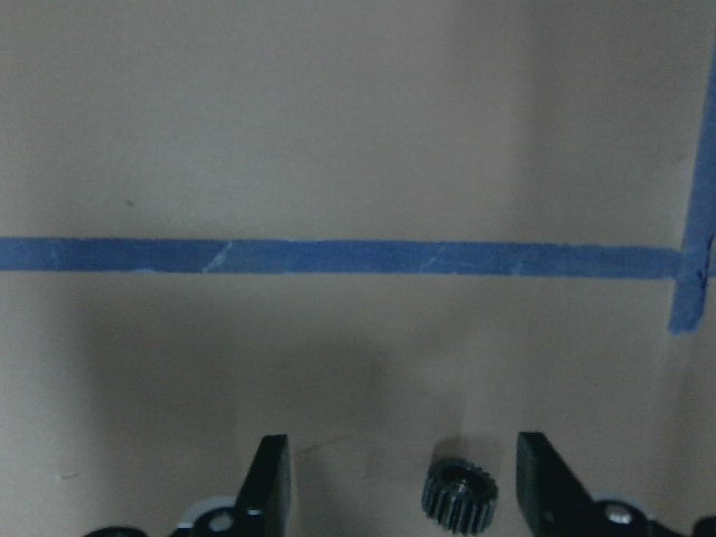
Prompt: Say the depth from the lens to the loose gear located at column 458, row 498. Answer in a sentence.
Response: The depth is 15.4 cm.

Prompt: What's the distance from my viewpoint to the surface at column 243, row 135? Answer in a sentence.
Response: It's roughly 14.3 cm from the lens.

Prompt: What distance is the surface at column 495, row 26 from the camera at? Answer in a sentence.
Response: The depth is 13.6 cm.

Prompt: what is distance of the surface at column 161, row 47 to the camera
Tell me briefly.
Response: About 13.7 cm from the camera.

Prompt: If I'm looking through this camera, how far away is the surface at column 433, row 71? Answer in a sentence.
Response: It's roughly 13.9 cm from the lens.

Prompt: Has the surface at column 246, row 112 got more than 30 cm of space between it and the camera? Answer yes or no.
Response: no

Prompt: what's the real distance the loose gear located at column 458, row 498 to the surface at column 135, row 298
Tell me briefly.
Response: approx 11.2 cm

